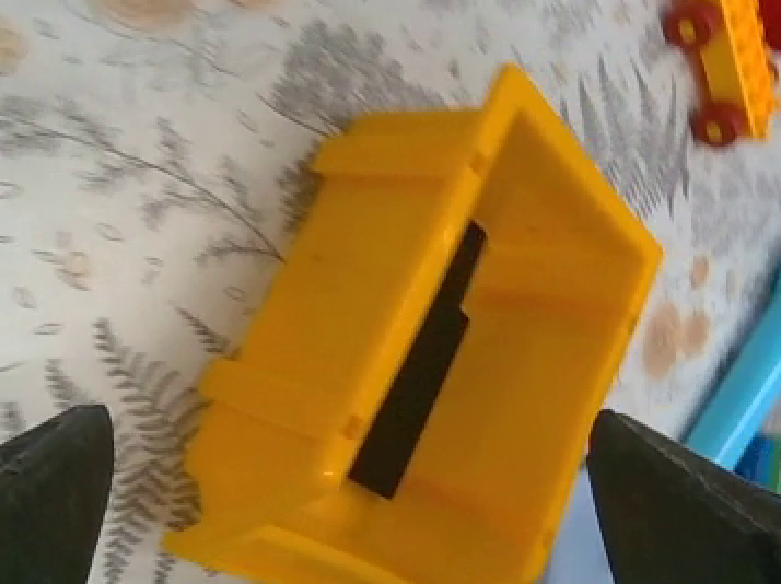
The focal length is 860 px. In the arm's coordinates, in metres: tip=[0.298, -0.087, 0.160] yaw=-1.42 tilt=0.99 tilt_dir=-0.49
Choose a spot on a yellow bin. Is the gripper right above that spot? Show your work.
Yellow bin: pixel (383, 458)
Spot straight below the gripper: (24, 333)
Gap right in the picture ≈ 0.141 m
Gap up in the picture ≈ -0.064 m
Picture right, in the arm's axes = (cos(yaw), sin(yaw)) = (cos(-1.42), sin(-1.42)) = (0.150, -0.989)
Picture up, in the arm's axes = (-sin(yaw), cos(yaw)) = (0.989, 0.150)
Move = gap right × picture right + gap up × picture up = 0.141 × (0.150, -0.989) + (-0.064) × (0.989, 0.150) = (-0.042, -0.149) m
New position = tip + move = (0.298, -0.087) + (-0.042, -0.149) = (0.256, -0.236) m
Length of the move = √((-0.042)² + (-0.149)²) = 0.155 m
Lined up (within 0.02 m)? 0.155 ≥ 0.02, so no
